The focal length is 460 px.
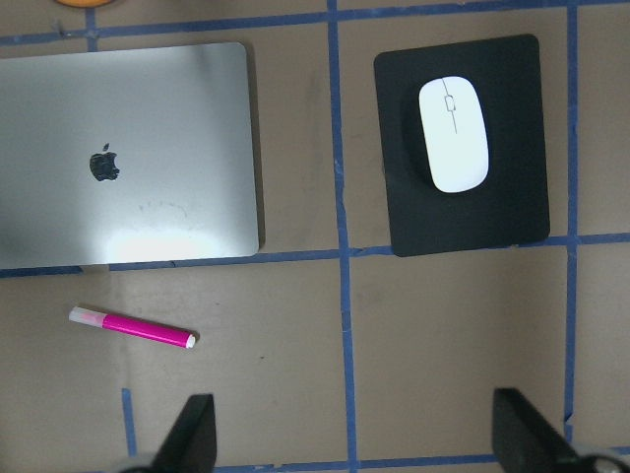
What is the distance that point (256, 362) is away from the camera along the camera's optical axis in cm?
49.9

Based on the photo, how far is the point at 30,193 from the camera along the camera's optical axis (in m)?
0.473

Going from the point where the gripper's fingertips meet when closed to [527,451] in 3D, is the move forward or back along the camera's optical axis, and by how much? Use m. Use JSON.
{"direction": "back", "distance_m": 0.039}

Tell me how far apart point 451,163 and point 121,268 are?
35.7 centimetres

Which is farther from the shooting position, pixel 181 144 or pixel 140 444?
pixel 140 444

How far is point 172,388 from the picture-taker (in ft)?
1.655

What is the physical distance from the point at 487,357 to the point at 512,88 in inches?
11.09

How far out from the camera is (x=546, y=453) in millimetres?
111

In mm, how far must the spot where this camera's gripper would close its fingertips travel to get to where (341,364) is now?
348

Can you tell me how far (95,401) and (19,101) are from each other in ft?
1.077

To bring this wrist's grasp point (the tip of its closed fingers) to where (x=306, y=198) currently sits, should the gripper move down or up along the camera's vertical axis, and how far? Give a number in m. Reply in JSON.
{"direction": "up", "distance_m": 0.097}

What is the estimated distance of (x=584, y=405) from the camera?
0.501 meters

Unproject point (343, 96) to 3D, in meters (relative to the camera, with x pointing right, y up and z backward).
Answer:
(0.026, 0.142, -0.462)

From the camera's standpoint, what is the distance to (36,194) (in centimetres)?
47.3

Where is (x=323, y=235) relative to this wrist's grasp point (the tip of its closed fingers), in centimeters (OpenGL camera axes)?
(-0.5, 5.9, -32.0)

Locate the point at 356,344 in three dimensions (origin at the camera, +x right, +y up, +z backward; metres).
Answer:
(0.043, -0.116, -0.495)

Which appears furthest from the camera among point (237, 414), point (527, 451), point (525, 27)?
point (237, 414)

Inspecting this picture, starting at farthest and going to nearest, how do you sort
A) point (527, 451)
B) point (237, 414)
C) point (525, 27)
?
point (237, 414), point (525, 27), point (527, 451)

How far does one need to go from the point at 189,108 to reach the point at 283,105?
9.4 cm

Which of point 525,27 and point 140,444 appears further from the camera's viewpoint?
point 140,444

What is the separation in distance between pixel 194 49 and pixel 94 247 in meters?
0.228

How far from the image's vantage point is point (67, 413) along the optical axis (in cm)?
51.0

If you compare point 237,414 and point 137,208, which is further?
point 237,414

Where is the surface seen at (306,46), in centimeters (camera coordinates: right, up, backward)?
(-1.0, 18.9, -45.7)

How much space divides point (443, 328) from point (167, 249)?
0.304 m

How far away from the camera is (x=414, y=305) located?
1.604 ft

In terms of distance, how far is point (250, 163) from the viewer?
46.6 centimetres
